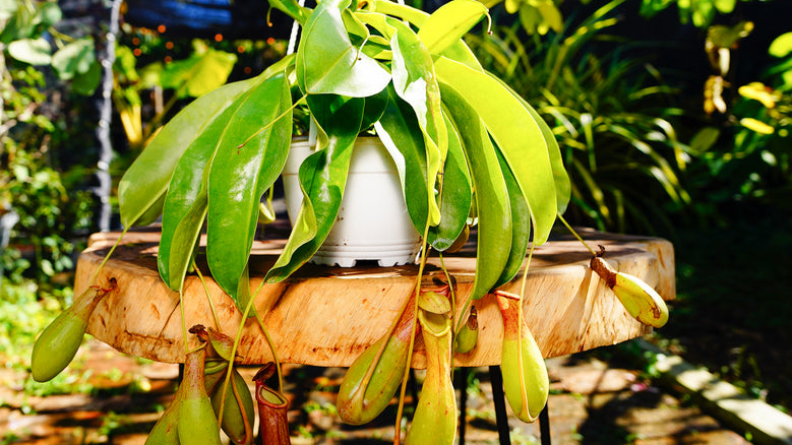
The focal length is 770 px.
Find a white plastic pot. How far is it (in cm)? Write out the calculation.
Location: (360, 208)
Opposite edges: (304, 139), (405, 262)
Apparent span = sqrt((405 - 304)**2 + (262 - 139)**2) = 159 px
True span ~ 15.0 cm
Distance from the camera = focal length * true span / apparent span = 770 * 15.0 / 159 = 72.6 cm
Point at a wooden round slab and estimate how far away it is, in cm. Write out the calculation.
Location: (363, 301)
Opposite edges: (77, 292), (672, 297)
Apparent span = sqrt((672 - 77)**2 + (297 - 292)**2) = 595 px
True span ~ 52.2 cm
Distance from the camera = focal length * true span / apparent span = 770 * 52.2 / 595 = 67.6 cm
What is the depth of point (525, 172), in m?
0.640
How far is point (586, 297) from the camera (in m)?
0.686
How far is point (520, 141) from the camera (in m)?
0.646
